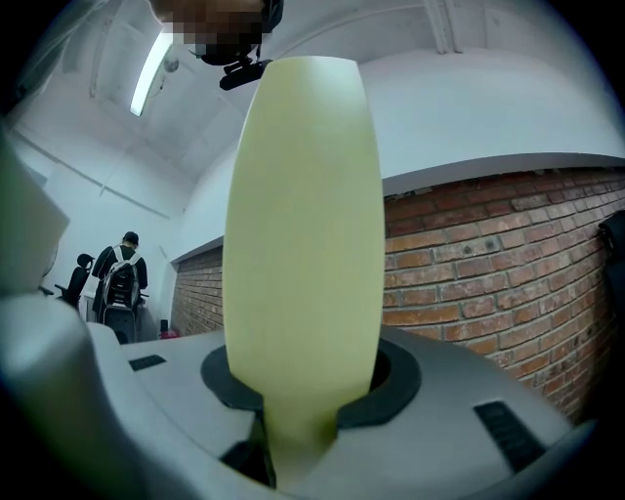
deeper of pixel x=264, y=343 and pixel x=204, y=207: Pixel x=204, y=207
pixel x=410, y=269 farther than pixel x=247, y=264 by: 34.6 centimeters
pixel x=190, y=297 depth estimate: 121.7 centimeters
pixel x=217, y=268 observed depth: 102.6 centimeters
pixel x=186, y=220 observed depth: 176.4 centimeters
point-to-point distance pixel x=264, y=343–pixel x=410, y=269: 47.2 centimeters
